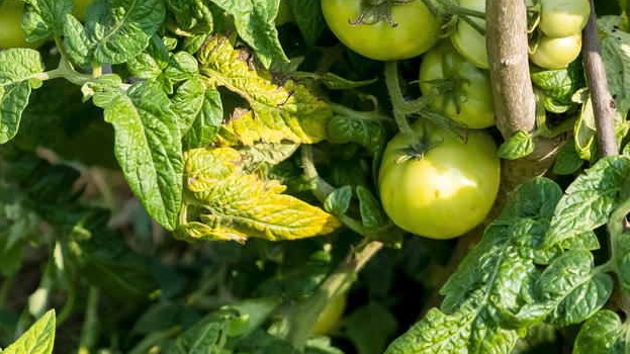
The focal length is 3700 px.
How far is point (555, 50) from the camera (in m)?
1.693
